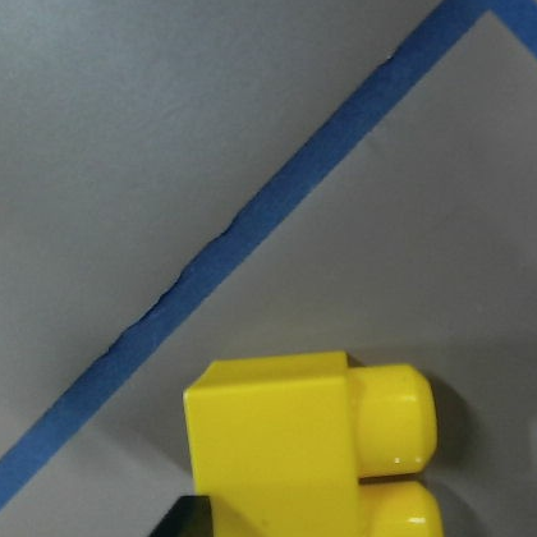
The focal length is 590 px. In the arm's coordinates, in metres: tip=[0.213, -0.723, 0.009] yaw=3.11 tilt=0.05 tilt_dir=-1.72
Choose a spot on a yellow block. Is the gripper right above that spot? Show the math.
Yellow block: pixel (307, 469)
Spot straight below the gripper: (393, 498)
Error right in the image ≈ -0.021 m
Error up in the image ≈ 0.016 m
Image right, in the arm's axes = (cos(yaw), sin(yaw)) = (cos(3.11), sin(3.11)) = (-1.000, 0.032)
Image up, in the arm's axes = (-sin(yaw), cos(yaw)) = (-0.032, -1.000)
Move = error right * image right + error up * image up = -0.021 * (-1.000, 0.032) + 0.016 * (-0.032, -1.000) = (0.020, -0.017) m
Goal = tip + move = (0.213, -0.723) + (0.020, -0.017) = (0.233, -0.740) m
Length of the move = sqrt(0.020^2 + (-0.017)^2) = 0.026 m
Lined up (within 0.02 m)? 0.026 >= 0.02, so no
